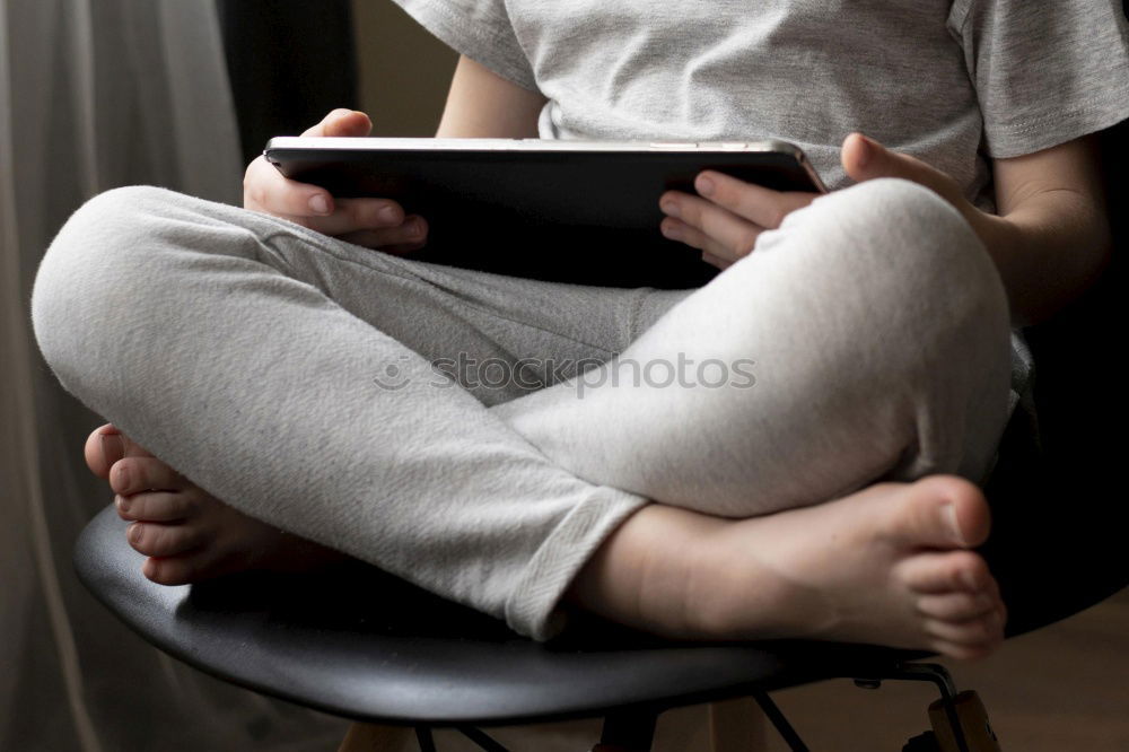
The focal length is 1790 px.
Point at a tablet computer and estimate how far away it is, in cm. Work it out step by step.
Location: (543, 200)
Endpoints: (268, 159), (823, 191)
Apparent size = sqrt((823 - 268)^2 + (191 - 159)^2) = 556 px
True size ≈ 25.2 cm
Depth = focal length * true size / apparent size = 1790 * 25.2 / 556 = 81.1 cm
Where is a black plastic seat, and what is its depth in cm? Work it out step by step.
Location: (425, 648)
Endpoints: (80, 575), (910, 654)
Apparent size = sqrt((910 - 80)^2 + (654 - 575)^2) = 834 px
True size ≈ 33.3 cm
Depth = focal length * true size / apparent size = 1790 * 33.3 / 834 = 71.5 cm
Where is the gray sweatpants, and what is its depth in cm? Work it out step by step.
Location: (499, 444)
Endpoints: (59, 376), (1007, 383)
Apparent size = sqrt((1007 - 59)^2 + (383 - 376)^2) = 948 px
True size ≈ 39.0 cm
Depth = focal length * true size / apparent size = 1790 * 39.0 / 948 = 73.6 cm
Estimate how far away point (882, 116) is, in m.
0.953
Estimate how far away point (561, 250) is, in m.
0.863
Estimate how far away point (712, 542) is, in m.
0.701
